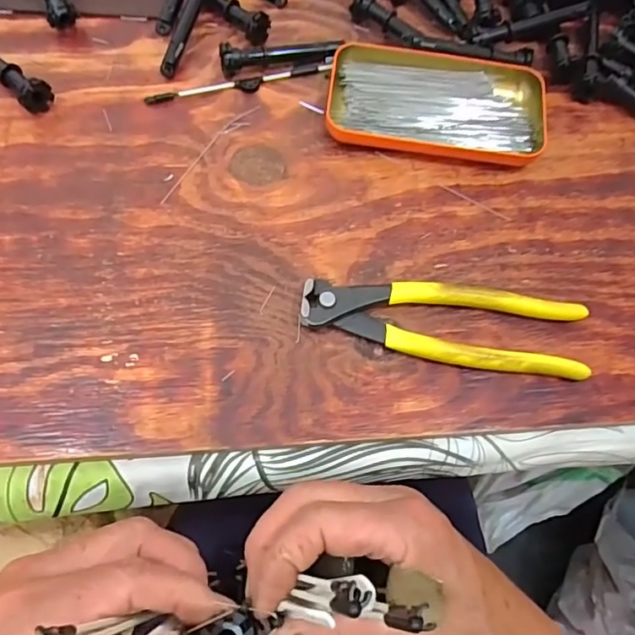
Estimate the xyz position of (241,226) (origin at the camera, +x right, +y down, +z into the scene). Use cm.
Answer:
(-4.7, -5.6, 33.5)

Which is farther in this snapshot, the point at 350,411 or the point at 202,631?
the point at 350,411

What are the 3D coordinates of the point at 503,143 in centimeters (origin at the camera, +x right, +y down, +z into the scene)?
(12.5, -11.7, 36.2)

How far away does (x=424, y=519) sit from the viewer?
0.767ft

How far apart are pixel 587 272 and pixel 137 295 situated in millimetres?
277

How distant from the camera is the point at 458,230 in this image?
0.34m

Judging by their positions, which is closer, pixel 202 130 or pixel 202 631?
pixel 202 631

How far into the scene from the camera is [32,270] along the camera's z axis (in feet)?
1.03

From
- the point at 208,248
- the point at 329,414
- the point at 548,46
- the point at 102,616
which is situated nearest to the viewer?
the point at 102,616

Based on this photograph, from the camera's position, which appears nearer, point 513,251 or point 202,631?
point 202,631

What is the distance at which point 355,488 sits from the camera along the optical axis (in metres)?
0.26

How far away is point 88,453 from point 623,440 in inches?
12.03

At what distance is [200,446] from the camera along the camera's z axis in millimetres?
286

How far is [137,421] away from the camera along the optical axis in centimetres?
28.8

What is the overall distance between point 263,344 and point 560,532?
88.1 centimetres

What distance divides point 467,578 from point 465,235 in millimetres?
202

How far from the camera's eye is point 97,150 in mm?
350

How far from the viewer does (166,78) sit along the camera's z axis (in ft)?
1.23

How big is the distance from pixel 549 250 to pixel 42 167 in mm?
327

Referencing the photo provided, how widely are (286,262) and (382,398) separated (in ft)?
0.33

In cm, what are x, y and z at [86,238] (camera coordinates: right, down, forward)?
(-13.9, -4.8, 32.5)

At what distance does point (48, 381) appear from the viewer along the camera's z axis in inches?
11.49

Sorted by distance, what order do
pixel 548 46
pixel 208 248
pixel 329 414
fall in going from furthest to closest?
pixel 548 46 > pixel 208 248 > pixel 329 414
